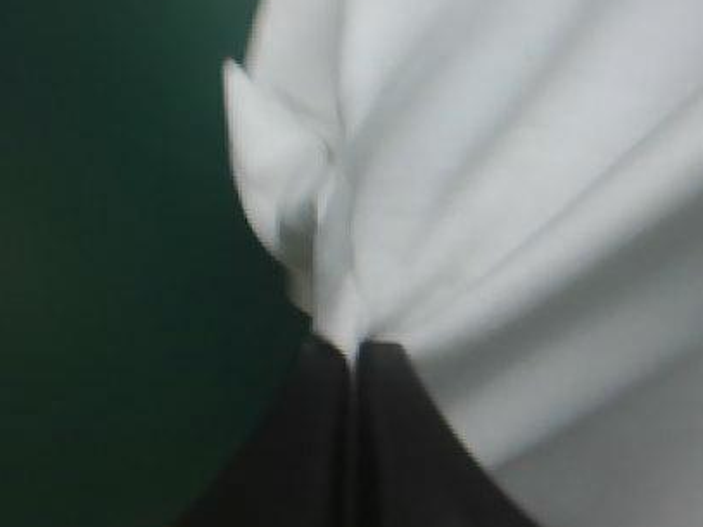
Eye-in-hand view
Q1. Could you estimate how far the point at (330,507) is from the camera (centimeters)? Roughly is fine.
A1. around 9 centimeters

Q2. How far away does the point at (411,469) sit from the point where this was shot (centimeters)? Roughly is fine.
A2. around 9 centimeters

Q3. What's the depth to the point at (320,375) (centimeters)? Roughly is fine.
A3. around 10 centimeters

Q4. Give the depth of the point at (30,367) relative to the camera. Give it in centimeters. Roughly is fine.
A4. around 39 centimeters

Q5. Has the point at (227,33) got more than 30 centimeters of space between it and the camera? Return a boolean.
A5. true

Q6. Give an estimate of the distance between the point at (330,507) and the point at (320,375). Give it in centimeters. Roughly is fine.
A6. around 2 centimeters

